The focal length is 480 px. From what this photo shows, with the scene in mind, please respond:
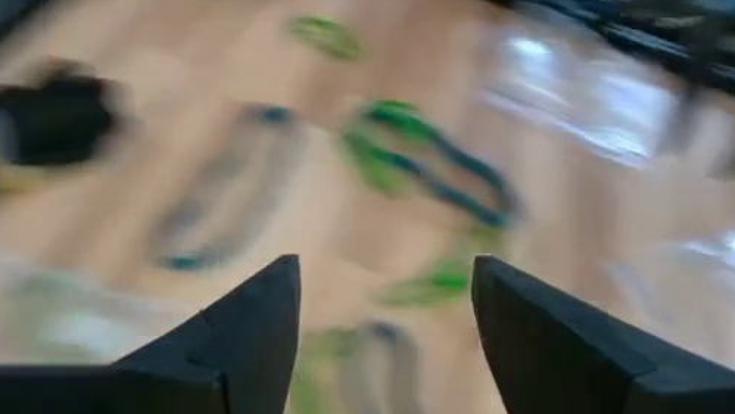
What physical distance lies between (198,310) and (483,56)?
0.38 meters

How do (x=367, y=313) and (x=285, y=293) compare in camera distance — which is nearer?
(x=285, y=293)

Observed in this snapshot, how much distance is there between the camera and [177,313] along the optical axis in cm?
30.1

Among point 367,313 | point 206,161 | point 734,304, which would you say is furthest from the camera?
point 734,304

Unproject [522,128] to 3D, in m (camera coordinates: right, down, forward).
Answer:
(0.146, -0.075, 0.465)

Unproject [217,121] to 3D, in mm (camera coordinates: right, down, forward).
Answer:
(-124, -71, 383)

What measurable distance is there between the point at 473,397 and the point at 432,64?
311mm

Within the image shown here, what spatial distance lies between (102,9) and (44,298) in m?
0.28

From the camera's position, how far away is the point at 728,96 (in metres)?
0.57

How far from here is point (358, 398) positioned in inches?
12.01

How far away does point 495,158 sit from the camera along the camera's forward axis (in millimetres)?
436

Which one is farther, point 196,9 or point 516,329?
point 196,9

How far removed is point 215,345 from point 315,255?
28.5 cm

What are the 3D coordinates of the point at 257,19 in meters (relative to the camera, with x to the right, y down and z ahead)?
(-0.109, -0.183, 0.454)

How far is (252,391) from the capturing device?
6.8 centimetres

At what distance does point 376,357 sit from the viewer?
32.1 centimetres

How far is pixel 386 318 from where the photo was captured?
0.34 m

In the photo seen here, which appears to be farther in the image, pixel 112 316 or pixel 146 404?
pixel 112 316

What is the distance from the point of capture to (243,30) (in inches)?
17.43

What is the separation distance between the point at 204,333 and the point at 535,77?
499 millimetres

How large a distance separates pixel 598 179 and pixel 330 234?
0.26 m

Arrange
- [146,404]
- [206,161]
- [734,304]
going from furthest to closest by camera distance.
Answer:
[734,304] → [206,161] → [146,404]

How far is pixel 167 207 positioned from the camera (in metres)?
0.34
